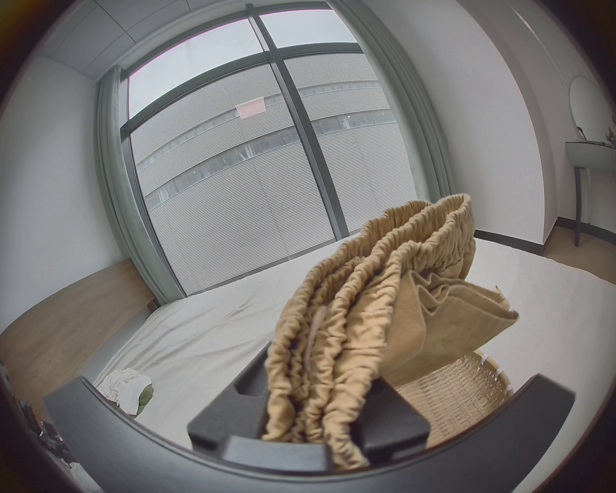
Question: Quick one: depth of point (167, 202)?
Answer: approx. 41.1 inches

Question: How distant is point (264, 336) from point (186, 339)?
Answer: approx. 15.9 inches

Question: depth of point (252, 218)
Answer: approx. 46.0 inches

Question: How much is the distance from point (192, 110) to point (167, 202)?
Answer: approx. 29.8 inches

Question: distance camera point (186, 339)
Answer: approx. 21.3 inches

